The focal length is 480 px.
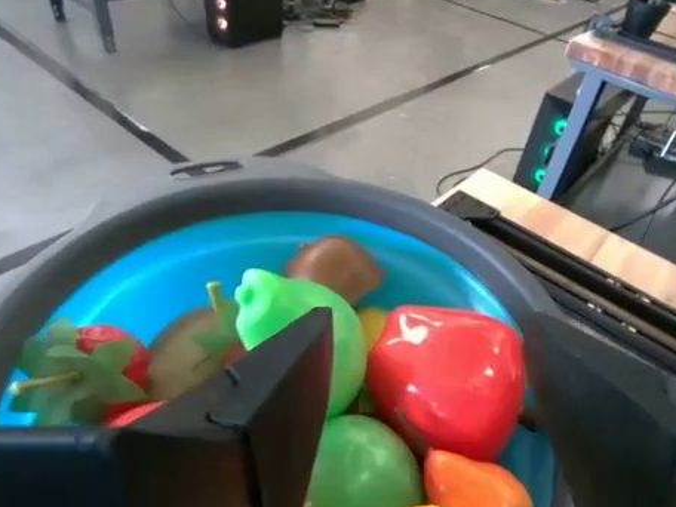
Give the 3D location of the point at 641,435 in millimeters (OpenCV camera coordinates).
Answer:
(42, 25, 61)

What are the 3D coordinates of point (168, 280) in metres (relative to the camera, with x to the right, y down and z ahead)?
(-0.072, 0.012, 0.214)

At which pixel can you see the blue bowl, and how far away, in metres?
(309, 208), 0.231 metres

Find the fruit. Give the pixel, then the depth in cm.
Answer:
[445,374], 15.5 cm

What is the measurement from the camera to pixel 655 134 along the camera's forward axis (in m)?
2.177

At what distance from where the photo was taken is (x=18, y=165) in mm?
2026

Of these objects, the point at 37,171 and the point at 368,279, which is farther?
the point at 37,171

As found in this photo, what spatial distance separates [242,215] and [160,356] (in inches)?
2.90

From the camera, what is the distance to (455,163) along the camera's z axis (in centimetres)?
231.4

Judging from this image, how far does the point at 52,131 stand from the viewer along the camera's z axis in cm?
223.6

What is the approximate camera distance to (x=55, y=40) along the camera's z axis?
296.9 centimetres

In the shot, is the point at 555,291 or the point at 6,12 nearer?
the point at 555,291

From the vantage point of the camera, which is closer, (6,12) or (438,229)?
(438,229)

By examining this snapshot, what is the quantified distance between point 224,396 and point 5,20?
12.843ft

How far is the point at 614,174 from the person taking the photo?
213.9 cm

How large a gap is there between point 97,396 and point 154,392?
0.019m

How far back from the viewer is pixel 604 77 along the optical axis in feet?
4.108

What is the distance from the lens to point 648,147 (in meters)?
2.122

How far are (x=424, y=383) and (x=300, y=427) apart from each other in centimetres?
8.3
